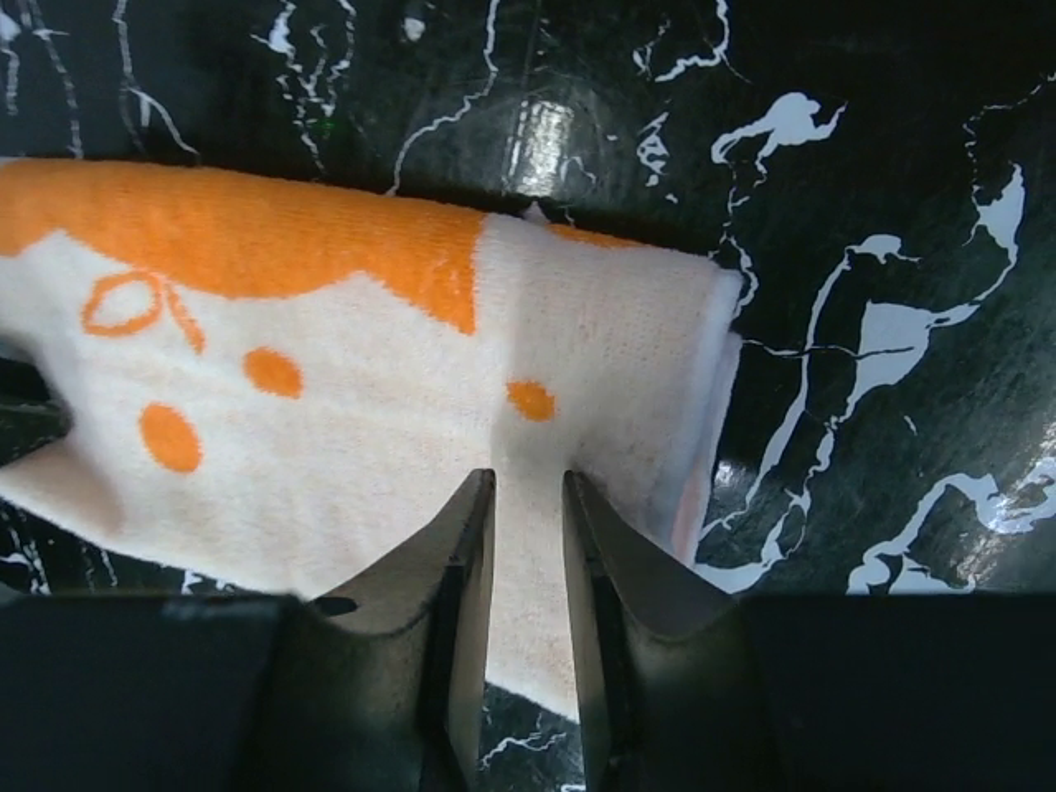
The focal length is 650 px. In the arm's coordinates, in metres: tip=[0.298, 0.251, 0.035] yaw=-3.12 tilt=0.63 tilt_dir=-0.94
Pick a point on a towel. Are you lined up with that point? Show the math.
Towel: pixel (287, 362)
Going straight down, the gripper lands at: (541, 471)
Error right in the image: about -0.071 m
Error up in the image: about 0.021 m
Image right, in the arm's axes = (cos(yaw), sin(yaw)) = (cos(-3.12), sin(-3.12)) = (-1.000, -0.022)
Image up, in the arm's axes = (-sin(yaw), cos(yaw)) = (0.022, -1.000)
Move = error right * image right + error up * image up = -0.071 * (-1.000, -0.022) + 0.021 * (0.022, -1.000) = (0.071, -0.019) m
New position = tip + move = (0.298, 0.251) + (0.071, -0.019) = (0.369, 0.232) m
Distance to move = sqrt(0.071^2 + (-0.019)^2) = 0.073 m
Lined up (within 0.02 m)? 0.073 >= 0.02, so no
